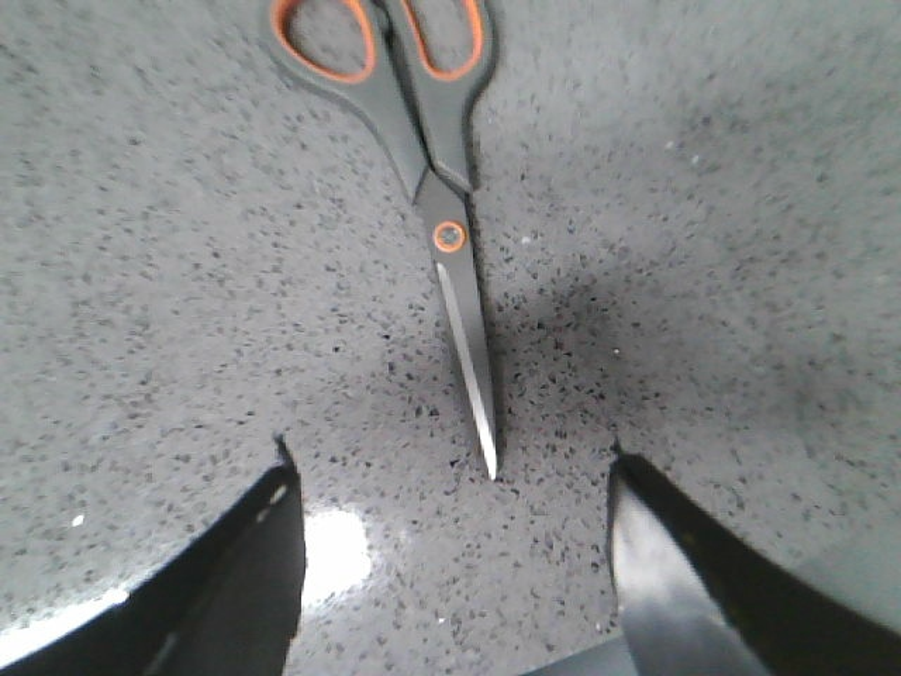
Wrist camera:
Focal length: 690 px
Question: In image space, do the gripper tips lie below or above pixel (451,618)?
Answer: Above.

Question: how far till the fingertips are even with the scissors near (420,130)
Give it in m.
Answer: 0.150m.

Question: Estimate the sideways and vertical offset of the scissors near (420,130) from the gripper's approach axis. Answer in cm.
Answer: 1.1cm left and 4.9cm up.

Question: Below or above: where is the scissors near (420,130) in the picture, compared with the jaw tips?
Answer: Above.

